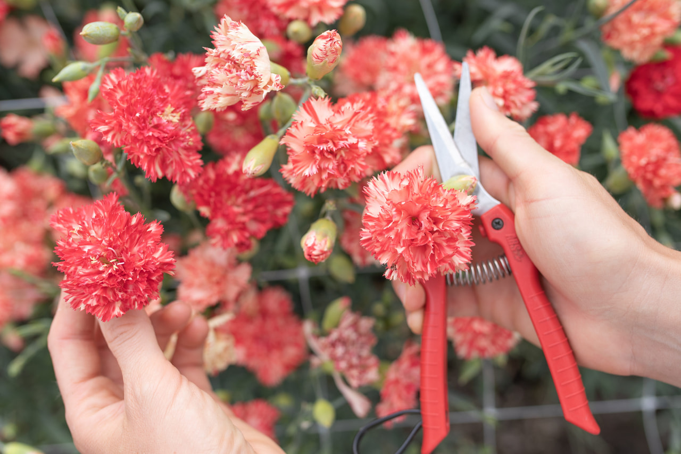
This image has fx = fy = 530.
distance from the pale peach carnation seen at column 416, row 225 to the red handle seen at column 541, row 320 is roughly 8.8 cm
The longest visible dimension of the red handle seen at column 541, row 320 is 11.8 cm.
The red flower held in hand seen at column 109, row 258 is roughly 5.1 cm across.
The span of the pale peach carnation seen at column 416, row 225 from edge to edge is 5.3 cm.
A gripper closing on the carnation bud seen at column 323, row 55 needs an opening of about 1.4 cm.
